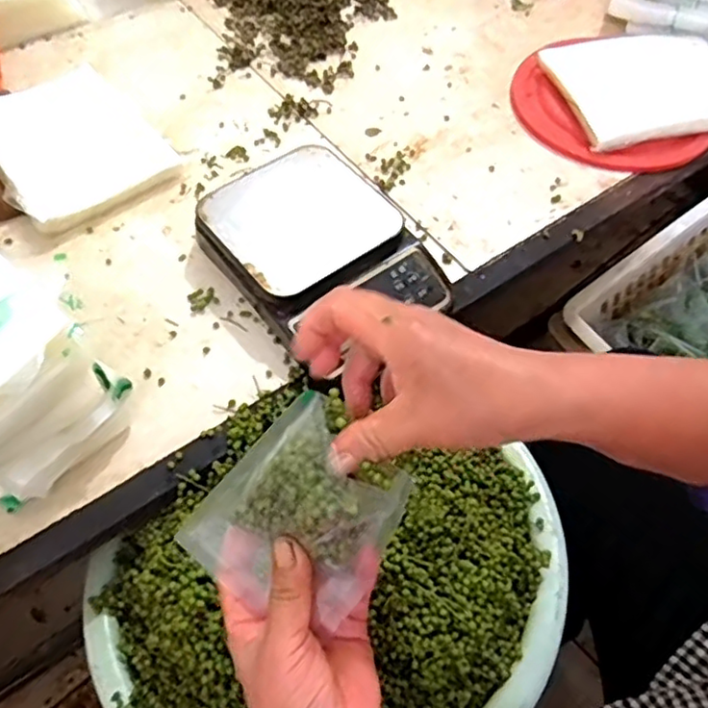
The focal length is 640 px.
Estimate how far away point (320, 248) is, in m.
0.541
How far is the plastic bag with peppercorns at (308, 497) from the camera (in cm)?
35.0
